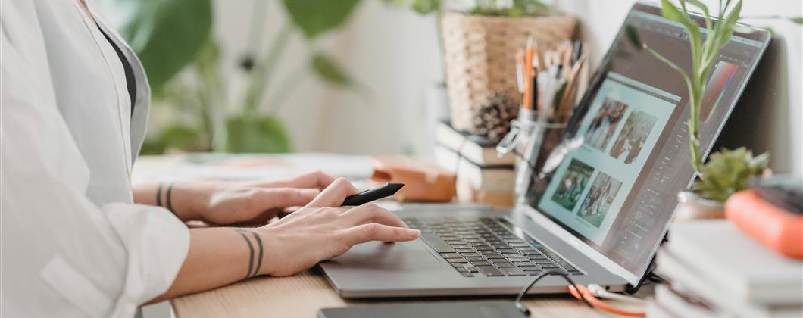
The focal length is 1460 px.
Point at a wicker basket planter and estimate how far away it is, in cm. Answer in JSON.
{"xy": [491, 57], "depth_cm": 187.5}
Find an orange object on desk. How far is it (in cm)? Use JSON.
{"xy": [414, 179], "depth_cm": 177.4}
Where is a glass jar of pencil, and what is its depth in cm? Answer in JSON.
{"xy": [543, 106], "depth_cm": 173.4}
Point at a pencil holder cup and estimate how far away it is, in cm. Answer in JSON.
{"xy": [529, 147], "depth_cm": 175.2}
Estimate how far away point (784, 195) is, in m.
1.183
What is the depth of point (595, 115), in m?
1.667
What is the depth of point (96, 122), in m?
1.500
